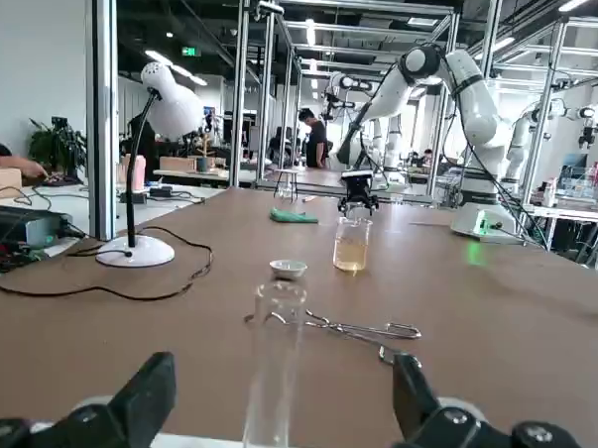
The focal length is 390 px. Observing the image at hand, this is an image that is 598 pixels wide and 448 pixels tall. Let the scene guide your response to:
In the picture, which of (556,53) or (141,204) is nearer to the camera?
(141,204)

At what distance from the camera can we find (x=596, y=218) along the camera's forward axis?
8.213ft

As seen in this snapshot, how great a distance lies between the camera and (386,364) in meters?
0.431

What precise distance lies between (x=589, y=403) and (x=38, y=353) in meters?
0.573

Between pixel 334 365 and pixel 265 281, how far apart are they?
27.1cm

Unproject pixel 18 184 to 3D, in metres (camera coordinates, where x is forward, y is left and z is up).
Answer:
(1.293, 0.934, 0.130)

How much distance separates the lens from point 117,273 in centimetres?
65.1

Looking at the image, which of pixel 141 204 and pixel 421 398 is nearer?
pixel 421 398

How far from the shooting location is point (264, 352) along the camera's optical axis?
0.492 ft

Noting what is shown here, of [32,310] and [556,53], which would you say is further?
[556,53]

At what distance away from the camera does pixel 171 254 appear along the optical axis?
0.758 metres

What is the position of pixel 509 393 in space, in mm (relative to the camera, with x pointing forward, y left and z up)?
(391, -220, -179)

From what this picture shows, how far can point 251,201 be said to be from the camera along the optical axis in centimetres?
160.1

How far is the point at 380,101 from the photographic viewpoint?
1.368 m

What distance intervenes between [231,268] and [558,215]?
2555 millimetres

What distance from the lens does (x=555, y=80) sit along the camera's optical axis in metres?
2.509

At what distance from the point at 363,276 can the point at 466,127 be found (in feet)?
2.373
